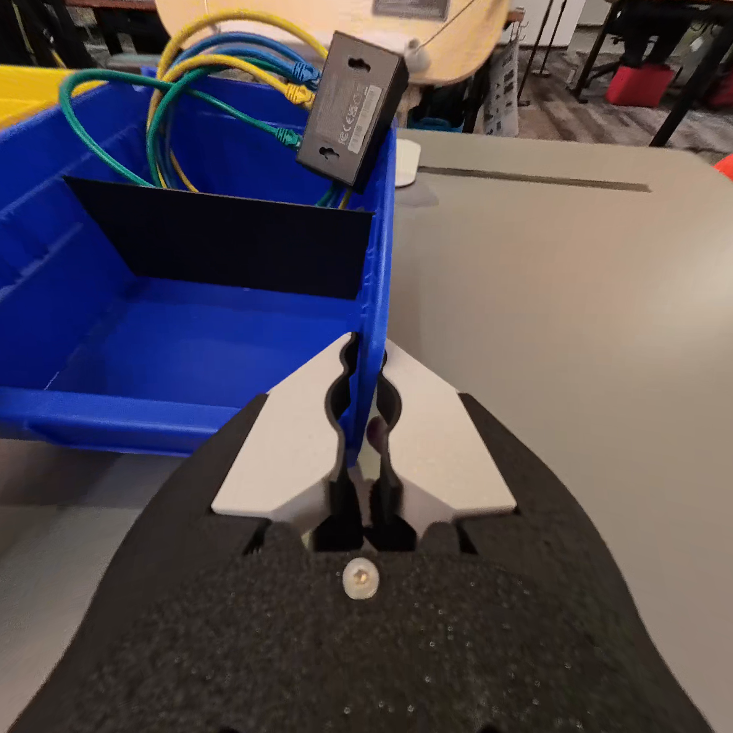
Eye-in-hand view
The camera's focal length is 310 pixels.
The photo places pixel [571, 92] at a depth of 131 in.
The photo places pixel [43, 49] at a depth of 35 in.
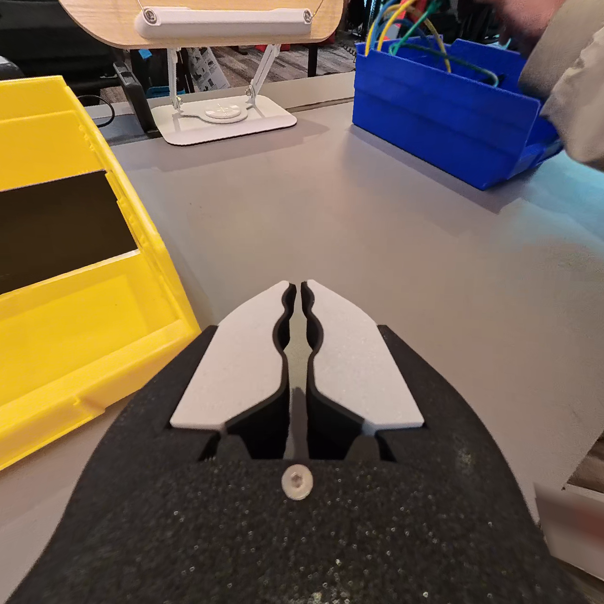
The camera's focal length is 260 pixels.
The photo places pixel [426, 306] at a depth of 9 in.
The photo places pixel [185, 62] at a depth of 68 in.
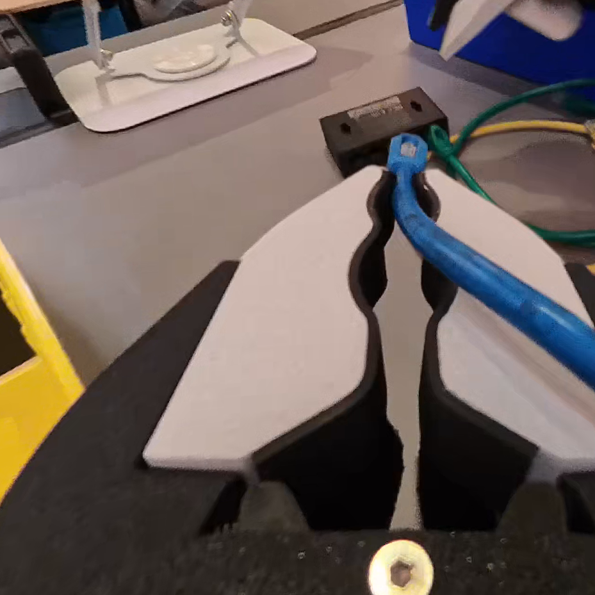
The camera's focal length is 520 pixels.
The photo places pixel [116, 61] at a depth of 22 in.
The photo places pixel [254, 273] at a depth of 4 in.
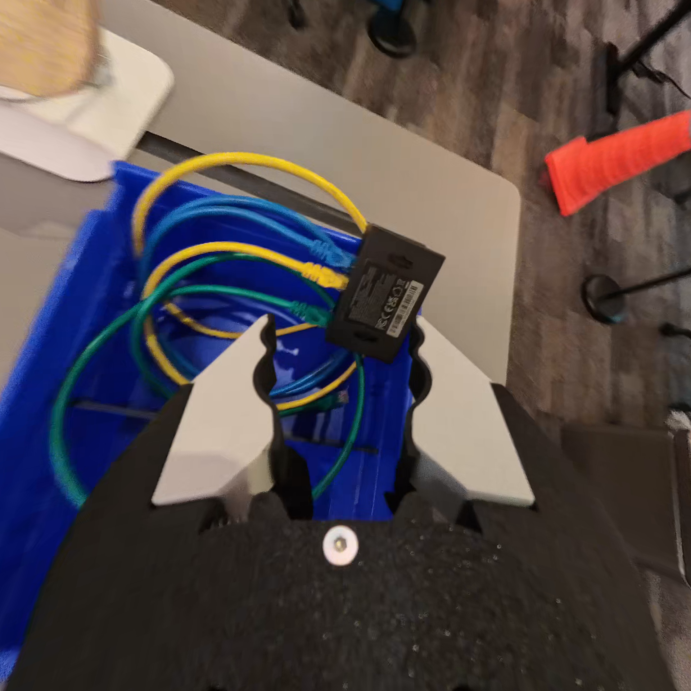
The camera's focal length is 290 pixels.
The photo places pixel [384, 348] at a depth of 8 in.
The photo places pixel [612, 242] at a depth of 60 in.
